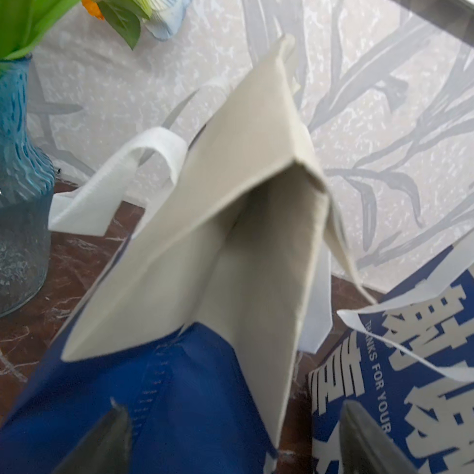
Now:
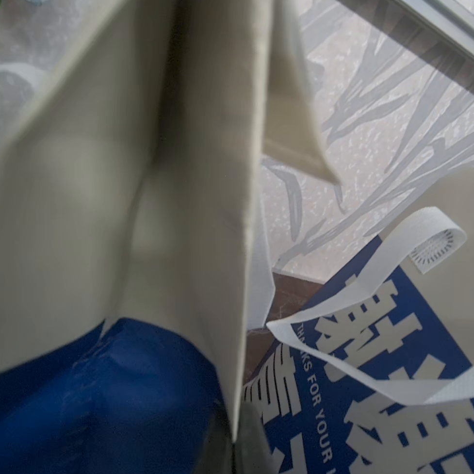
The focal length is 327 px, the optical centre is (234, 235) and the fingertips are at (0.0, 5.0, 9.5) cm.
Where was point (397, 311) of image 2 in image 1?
[463, 313]
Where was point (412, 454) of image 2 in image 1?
[465, 431]
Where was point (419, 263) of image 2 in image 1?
out of view
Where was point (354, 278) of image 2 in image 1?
[424, 281]
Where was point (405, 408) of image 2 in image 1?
[462, 392]
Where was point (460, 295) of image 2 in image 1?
out of view
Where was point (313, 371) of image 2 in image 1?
[378, 360]
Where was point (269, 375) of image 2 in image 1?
[336, 362]
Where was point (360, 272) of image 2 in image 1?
[429, 276]
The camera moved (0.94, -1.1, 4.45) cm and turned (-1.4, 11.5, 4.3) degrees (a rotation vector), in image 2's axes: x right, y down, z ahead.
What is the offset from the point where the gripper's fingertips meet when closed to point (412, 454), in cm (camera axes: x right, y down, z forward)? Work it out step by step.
In image 1: (465, 431)
Lens distortion: small
Corrected for the turn = (465, 431) rotated by (1.4, -11.5, -4.3) degrees = (387, 386)
Parallax in y = 386 - 454 = -68 px
Pixels from centre = 386 - 235 = 151 px
Depth = (focal length * move down - pixels from centre * move ahead) / parallax = (327 * (-1.1) - 151 * 4.45) / (-68) = (-359.7 - 671.95) / (-68) = -1031.65 / (-68) = 15.2 cm
Right of the camera ~ 8.3 cm
Down from the camera ~ 9.6 cm
Offset = (right, down, depth) - fingertips = (8.3, 9.6, 15.2) - (0.0, 5.0, 9.5) = (8.3, 4.6, 5.7) cm
Would the fingertips close on that exact spot? no
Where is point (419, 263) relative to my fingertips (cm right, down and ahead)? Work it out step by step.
In image 1: out of view, so can't triangulate
Estimated depth ~ 20.8 cm
Right of the camera = (x - centre x) * depth / focal length = (419 - 234) * 20.8 / 327 = 11.8 cm
Down from the camera = (y - centre y) * depth / focal length = (263 - 235) * 20.8 / 327 = 1.8 cm
Offset = (right, down, depth) - fingertips = (11.8, 1.8, 20.8) - (0.0, 5.0, 9.5) = (11.8, -3.2, 11.3) cm
Would the fingertips close on that exact spot? no
